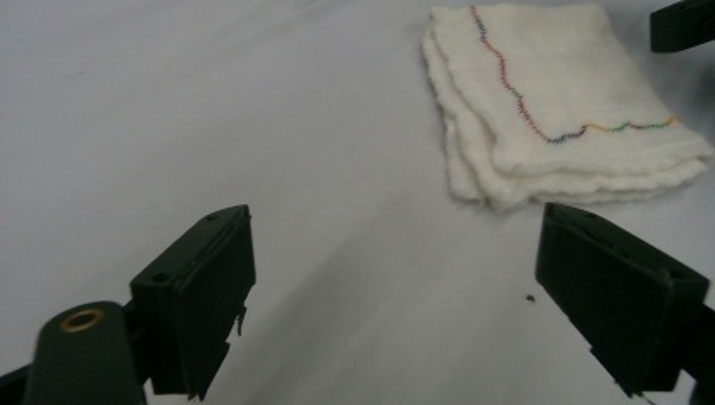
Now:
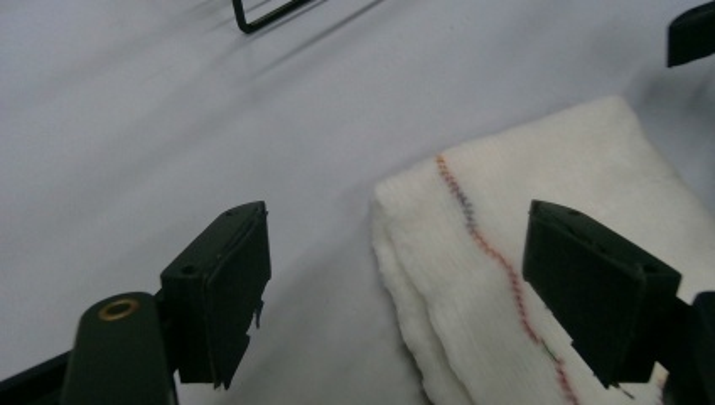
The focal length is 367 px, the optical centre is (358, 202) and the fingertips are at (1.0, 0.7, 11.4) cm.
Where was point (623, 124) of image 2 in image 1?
[598, 21]
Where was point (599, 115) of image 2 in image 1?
[582, 12]
